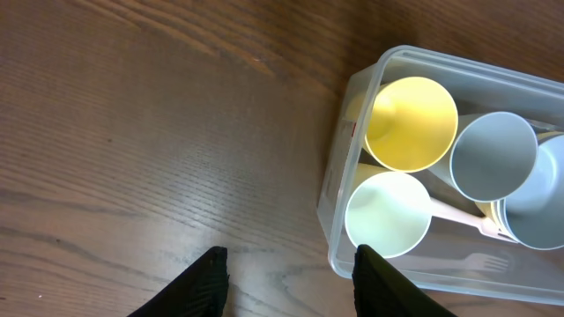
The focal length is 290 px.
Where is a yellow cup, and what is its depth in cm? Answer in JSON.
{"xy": [414, 118], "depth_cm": 26.9}
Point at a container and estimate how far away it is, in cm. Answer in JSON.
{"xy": [461, 262], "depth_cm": 36.0}
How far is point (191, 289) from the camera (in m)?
0.065
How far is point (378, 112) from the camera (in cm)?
30.2
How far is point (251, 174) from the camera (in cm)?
30.7
